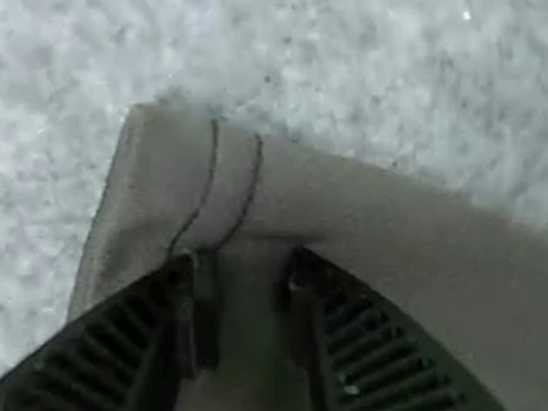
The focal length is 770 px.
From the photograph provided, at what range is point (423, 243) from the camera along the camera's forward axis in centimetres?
12.2

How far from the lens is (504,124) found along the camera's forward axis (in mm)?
118

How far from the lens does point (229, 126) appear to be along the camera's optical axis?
0.114m

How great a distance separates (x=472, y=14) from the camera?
4.38 inches

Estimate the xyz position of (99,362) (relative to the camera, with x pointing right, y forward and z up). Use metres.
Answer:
(-0.023, 0.101, -0.020)

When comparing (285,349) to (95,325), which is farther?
(285,349)

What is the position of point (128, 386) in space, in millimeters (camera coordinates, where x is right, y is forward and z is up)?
(-18, 99, -23)

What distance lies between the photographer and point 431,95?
4.54 inches

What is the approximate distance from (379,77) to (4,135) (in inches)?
2.21

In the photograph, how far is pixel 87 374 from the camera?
9.8 cm

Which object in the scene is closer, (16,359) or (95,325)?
(95,325)

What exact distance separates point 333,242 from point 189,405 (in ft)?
0.117

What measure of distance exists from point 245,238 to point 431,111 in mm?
35

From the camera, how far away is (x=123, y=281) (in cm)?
12.3

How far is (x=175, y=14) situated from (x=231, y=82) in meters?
0.013

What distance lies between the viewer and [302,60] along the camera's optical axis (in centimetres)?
11.2

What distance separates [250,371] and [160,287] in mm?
23

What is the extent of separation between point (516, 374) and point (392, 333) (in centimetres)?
3.5

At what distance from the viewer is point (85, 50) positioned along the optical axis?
4.26 inches

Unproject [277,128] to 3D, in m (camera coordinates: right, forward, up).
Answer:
(0.001, 0.115, 0.012)
